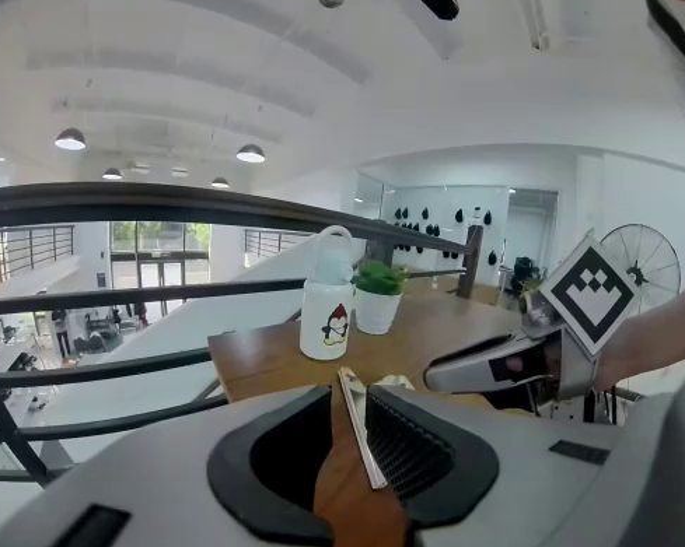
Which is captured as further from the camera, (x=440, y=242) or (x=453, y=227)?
(x=453, y=227)

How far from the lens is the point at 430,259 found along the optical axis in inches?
168.74

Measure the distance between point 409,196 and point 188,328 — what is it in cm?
487.3

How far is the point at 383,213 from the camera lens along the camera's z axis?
16.440 feet

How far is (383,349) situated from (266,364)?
0.22m

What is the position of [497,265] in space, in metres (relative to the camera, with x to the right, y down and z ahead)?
(2.916, -0.178, 3.436)

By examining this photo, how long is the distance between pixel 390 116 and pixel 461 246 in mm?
2446

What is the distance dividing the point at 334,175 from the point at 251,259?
4363 mm

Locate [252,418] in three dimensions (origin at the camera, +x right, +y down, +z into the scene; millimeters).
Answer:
(-34, 55, 67)

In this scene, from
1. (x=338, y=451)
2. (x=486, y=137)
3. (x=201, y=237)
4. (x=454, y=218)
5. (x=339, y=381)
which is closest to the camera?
(x=338, y=451)

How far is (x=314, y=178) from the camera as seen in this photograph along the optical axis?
4.36 m

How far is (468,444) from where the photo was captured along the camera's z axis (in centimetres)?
5.1

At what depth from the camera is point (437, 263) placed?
4257mm

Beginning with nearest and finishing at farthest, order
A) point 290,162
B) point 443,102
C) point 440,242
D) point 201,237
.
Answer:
point 440,242, point 443,102, point 290,162, point 201,237

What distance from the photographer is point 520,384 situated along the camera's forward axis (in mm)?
129

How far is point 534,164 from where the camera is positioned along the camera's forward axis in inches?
105.49

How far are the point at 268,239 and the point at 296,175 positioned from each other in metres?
2.18

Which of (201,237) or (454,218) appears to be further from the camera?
(201,237)

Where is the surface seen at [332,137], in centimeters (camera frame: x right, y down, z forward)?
(-20.2, -263.3, 371.8)

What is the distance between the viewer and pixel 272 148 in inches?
210.30

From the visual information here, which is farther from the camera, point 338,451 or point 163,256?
point 163,256

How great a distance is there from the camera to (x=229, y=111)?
3578mm

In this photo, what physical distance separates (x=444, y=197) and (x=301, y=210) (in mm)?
4461
